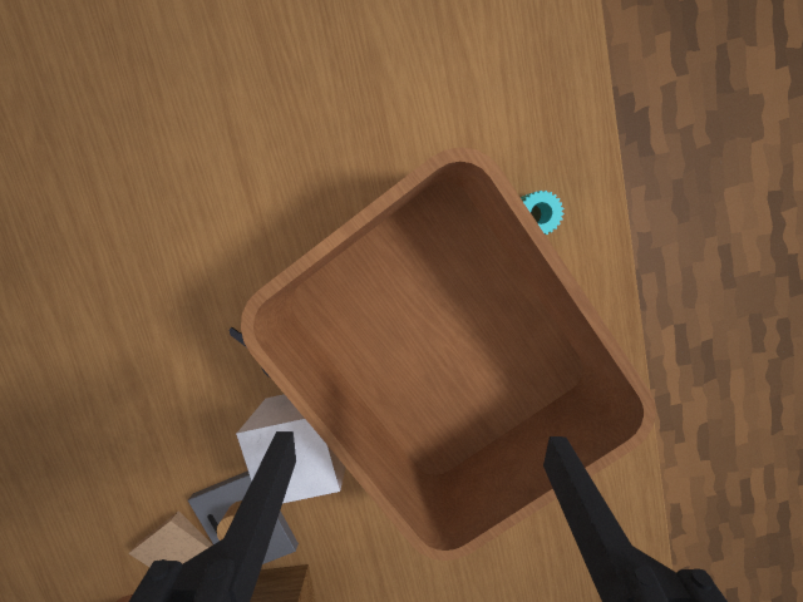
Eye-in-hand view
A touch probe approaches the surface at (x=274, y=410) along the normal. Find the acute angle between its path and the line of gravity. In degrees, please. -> 90
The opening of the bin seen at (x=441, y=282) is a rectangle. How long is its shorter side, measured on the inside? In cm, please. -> 15
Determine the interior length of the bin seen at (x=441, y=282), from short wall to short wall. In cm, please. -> 18
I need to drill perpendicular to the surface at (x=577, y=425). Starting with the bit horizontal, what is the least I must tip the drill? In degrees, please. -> 0
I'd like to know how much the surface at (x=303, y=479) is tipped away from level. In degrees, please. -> 0
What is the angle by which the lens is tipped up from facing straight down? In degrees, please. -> 10
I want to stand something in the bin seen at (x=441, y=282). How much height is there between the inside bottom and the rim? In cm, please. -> 7
